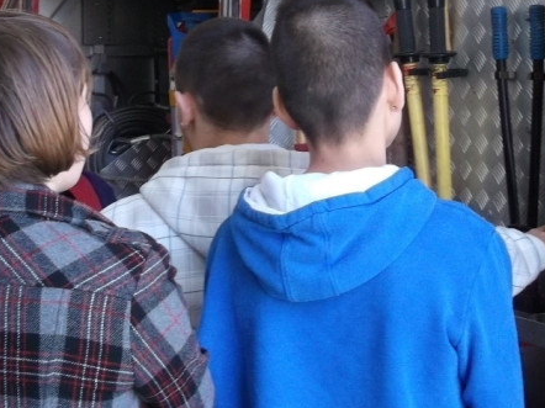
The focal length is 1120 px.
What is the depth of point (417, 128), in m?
2.908
